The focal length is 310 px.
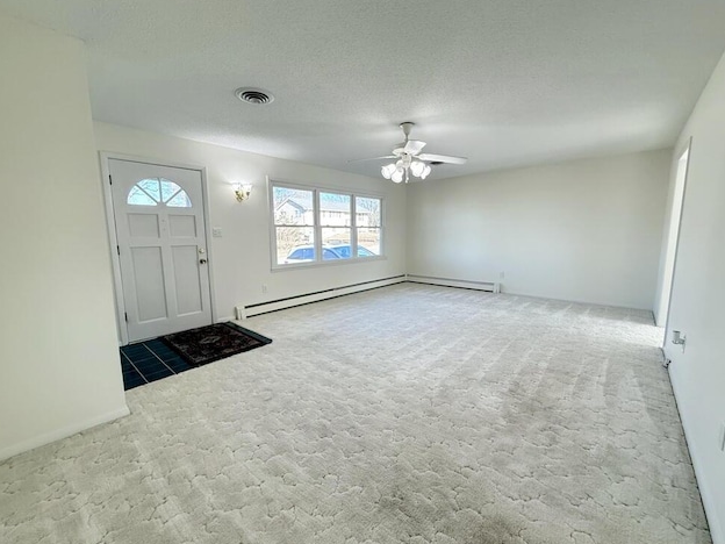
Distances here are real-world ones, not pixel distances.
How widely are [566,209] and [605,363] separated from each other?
327cm

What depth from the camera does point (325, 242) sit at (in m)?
5.88

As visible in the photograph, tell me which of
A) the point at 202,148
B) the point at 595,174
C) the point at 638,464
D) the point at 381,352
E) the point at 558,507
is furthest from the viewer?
the point at 595,174

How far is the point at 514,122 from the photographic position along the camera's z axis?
3296 mm

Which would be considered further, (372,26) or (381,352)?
(381,352)

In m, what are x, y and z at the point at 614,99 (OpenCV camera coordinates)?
(2.21, -1.52, 2.74)

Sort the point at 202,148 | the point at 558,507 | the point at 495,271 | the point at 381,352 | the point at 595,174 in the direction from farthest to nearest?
the point at 495,271 → the point at 595,174 → the point at 202,148 → the point at 381,352 → the point at 558,507

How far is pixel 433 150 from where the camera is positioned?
4479 mm

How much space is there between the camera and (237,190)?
173 inches

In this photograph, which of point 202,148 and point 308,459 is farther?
point 202,148

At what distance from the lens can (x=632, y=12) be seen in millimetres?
1647

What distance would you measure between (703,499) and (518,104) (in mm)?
2925

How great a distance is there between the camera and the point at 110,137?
131 inches

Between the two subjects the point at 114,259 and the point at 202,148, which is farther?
the point at 202,148

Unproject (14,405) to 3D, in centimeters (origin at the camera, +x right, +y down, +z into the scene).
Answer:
(-206, 79, 183)

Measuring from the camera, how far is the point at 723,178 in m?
1.81

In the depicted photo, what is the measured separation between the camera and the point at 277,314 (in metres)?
4.86

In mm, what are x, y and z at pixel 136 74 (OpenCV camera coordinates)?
(-1684, -1466, 2302)

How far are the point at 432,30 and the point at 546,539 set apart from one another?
260 centimetres

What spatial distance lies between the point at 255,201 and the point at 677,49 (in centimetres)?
454

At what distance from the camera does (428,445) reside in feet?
6.26

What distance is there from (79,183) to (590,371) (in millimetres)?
4232

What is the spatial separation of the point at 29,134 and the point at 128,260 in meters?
2.06
